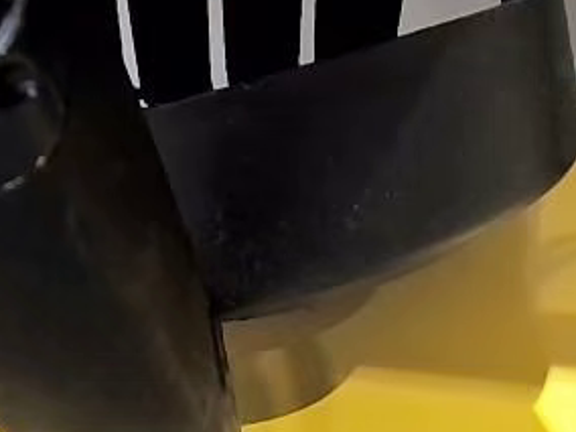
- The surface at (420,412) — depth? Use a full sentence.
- The camera sees the surface at (420,412) at a depth of 5.6 inches.
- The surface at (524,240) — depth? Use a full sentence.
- The camera sees the surface at (524,240) at a depth of 8.7 inches.
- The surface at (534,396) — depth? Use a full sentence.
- The camera sees the surface at (534,396) at a depth of 5.8 inches.
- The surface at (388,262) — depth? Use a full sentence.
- The camera sees the surface at (388,262) at a depth of 3.4 inches.
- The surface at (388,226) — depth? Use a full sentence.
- The camera sees the surface at (388,226) at a depth of 3.3 inches.
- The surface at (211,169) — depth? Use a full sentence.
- The camera sees the surface at (211,169) at a depth of 3.1 inches.
